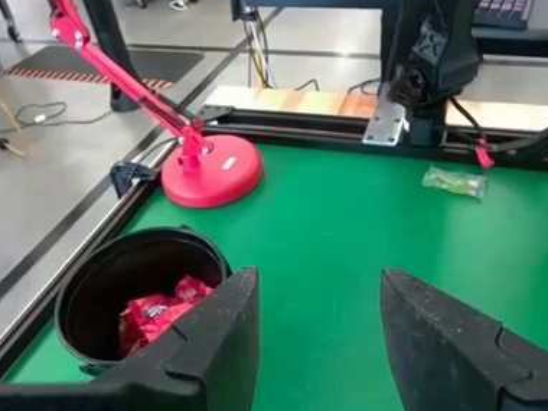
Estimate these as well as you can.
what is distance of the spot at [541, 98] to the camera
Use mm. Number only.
2421
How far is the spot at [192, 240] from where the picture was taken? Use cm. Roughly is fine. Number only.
44
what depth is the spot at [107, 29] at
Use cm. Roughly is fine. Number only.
247
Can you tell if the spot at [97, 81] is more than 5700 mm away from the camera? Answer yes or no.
No.
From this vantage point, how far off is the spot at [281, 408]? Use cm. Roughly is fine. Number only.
42
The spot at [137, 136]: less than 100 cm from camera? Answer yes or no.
No.
